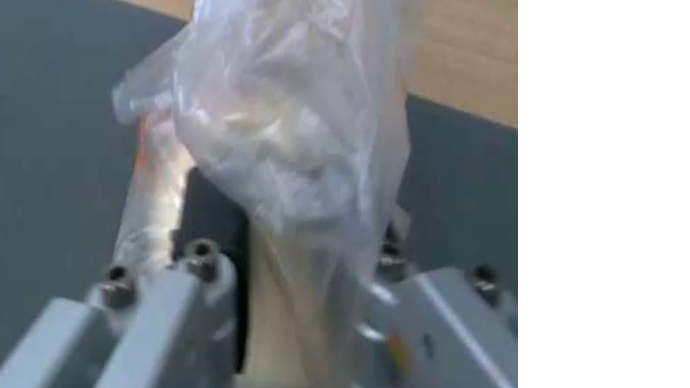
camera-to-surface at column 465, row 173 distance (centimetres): 19.0
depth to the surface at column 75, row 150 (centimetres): 18.8
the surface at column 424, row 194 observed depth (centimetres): 18.3
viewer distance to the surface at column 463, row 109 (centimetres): 20.9
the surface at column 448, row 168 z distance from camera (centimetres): 19.1
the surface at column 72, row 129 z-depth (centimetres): 19.4
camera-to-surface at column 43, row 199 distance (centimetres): 17.6
